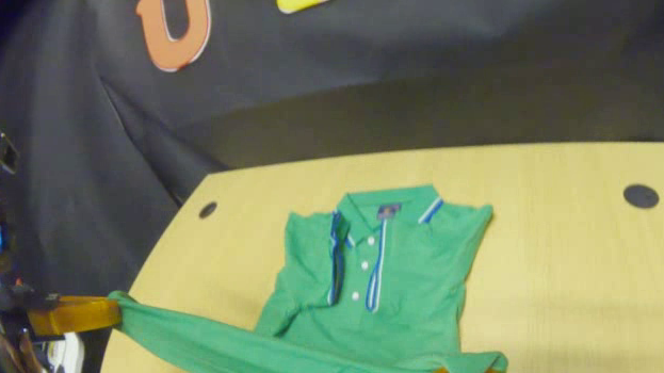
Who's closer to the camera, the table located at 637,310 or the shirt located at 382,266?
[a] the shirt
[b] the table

b

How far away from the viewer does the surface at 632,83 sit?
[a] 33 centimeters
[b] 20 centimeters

a

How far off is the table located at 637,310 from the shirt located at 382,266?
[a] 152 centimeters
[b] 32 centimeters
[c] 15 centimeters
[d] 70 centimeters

b

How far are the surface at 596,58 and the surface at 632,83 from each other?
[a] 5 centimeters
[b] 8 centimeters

b

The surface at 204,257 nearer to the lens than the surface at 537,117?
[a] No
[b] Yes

a

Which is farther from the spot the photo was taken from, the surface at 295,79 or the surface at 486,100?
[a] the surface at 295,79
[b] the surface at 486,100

a

